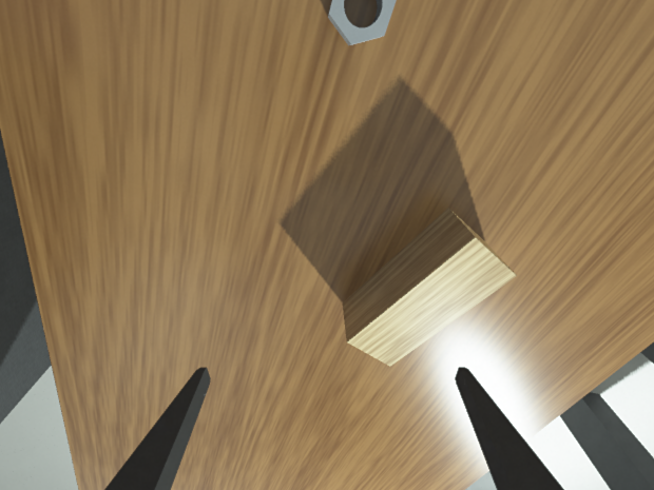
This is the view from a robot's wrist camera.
Depth ordering question: the surface at x=293, y=266 in front of the block @ x=423, y=289 relative to the camera? Write 1 for yes and 0 for no.
0
If I'm looking through this camera, how far away is the nut @ x=366, y=33? Report lengths in centimeters. Leave out the unit.
13.3
Quick one: depth of the surface at x=515, y=41? Report lengths in centimeters. Leave out the unit.
14.8
For this image, is the camera closer to the surface at x=457, y=175 or not, when compared with the surface at x=172, y=290? Write 1 for yes and 0 for no.
1
How far is the surface at x=465, y=334 from me, looking through this camera? Report lengths in centimeters. Leave out the unit.
25.6
In this picture, how far from the camera is the surface at x=359, y=40? Report lengths in centimeters. Leave out the unit.
13.5
